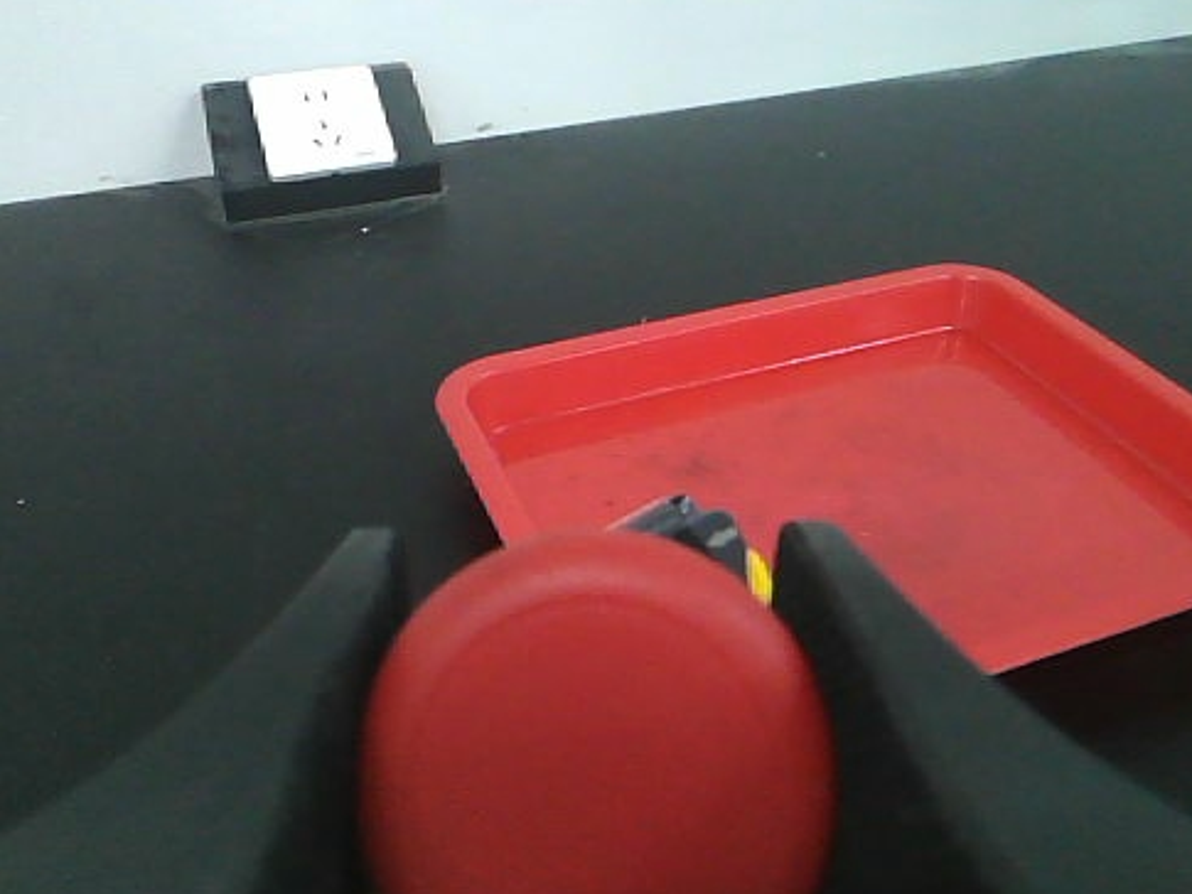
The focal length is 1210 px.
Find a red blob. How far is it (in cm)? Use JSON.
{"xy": [596, 757], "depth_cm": 8.2}
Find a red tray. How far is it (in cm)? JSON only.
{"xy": [1045, 492], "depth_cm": 55.6}
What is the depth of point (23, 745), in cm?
43.7
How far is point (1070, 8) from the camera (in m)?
1.101
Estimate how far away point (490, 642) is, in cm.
8.8
